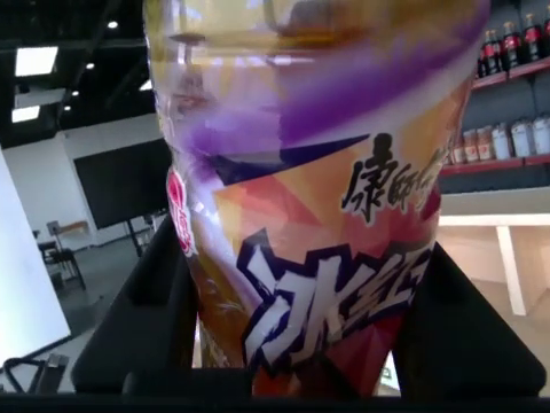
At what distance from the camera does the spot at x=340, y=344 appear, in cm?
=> Depth: 8.1 centimeters.
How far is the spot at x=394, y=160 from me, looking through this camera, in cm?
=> It's about 6.4 centimeters away.
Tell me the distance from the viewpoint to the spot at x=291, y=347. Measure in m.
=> 0.079 meters.
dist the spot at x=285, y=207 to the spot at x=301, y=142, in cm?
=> Just about 1.1 centimeters.
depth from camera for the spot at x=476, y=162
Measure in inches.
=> The depth is 83.5 inches.
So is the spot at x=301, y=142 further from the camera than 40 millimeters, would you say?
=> Yep.
